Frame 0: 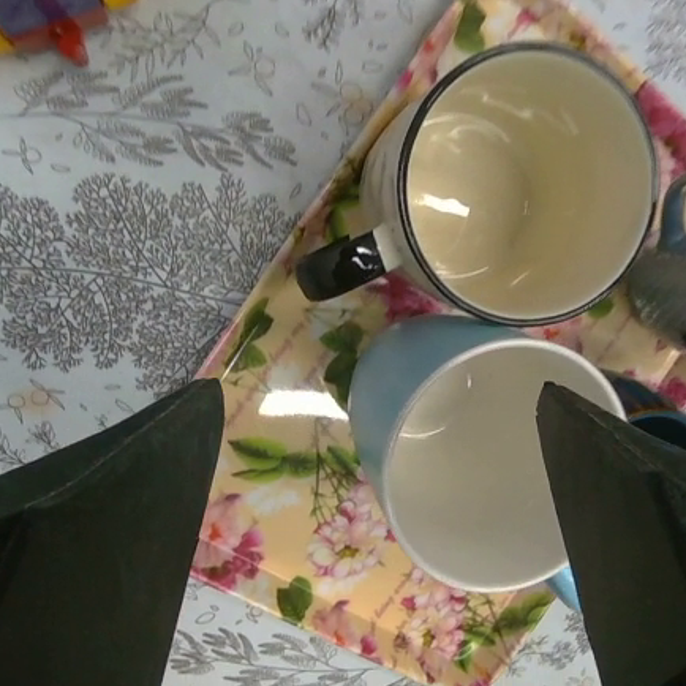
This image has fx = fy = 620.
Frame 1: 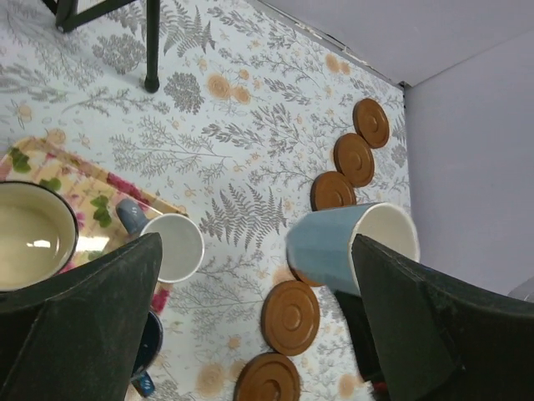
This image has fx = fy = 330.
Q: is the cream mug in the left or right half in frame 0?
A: Right.
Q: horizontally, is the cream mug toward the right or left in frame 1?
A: Left.
